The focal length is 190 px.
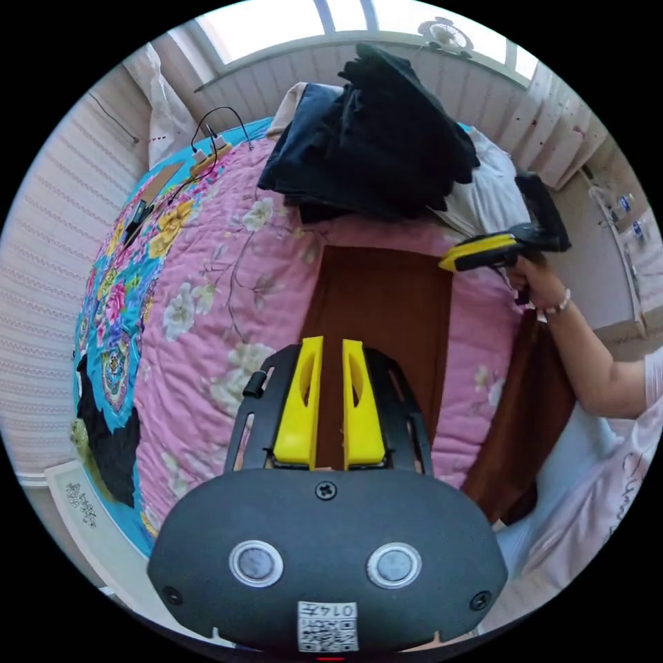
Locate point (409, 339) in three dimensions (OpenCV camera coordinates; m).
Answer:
(0.116, 0.003, 0.291)

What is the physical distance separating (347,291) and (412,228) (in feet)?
0.608

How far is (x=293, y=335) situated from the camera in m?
0.329

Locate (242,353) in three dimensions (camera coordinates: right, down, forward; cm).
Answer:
(-17.4, 3.0, 34.0)

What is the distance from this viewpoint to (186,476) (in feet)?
1.042

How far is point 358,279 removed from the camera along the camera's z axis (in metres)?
0.321

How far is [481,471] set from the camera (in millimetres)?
231

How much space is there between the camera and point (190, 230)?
1.460ft

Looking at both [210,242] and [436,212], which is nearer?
[436,212]

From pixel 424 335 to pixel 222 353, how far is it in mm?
369

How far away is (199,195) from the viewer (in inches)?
19.36

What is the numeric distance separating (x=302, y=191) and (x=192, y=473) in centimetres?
64.6

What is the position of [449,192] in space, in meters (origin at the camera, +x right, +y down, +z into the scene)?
(0.219, -0.278, 0.273)

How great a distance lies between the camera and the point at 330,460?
273 millimetres

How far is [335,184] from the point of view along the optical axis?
265mm

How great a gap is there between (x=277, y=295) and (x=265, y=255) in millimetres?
100

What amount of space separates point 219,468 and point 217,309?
34.1cm

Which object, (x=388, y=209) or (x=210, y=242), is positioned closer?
(x=388, y=209)

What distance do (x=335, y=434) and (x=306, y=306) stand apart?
0.218 metres

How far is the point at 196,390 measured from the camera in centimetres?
34.5

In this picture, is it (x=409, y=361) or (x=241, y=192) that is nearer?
(x=409, y=361)
